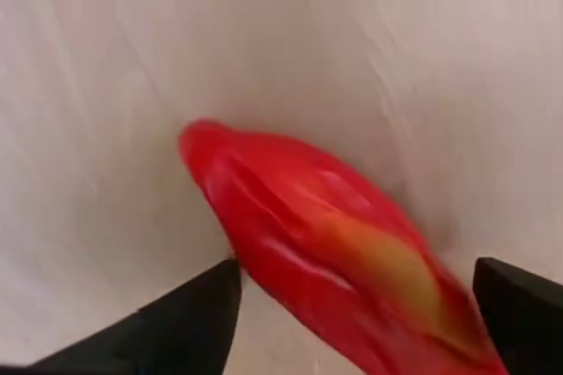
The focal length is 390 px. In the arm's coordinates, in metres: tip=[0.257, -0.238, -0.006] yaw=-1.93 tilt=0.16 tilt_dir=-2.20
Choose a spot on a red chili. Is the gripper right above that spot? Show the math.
Red chili: at (342, 271)
Where the gripper would land: (359, 283)
Gap right in the image ~ -0.007 m
Gap up in the image ~ 0.011 m
Image right, in the arm's axes = (cos(yaw), sin(yaw)) = (cos(-1.93), sin(-1.93)) = (-0.352, -0.936)
Image up, in the arm's axes = (-sin(yaw), cos(yaw)) = (0.936, -0.352)
Move = gap right * image right + gap up * image up = -0.007 * (-0.352, -0.936) + 0.011 * (0.936, -0.352) = (0.013, 0.003) m
Goal = tip + move = (0.257, -0.238) + (0.013, 0.003) = (0.270, -0.235) m
Length of the move = sqrt(0.013**2 + 0.003**2) = 0.013 m
Lined up (within 0.02 m)? 0.013 < 0.02, so yes
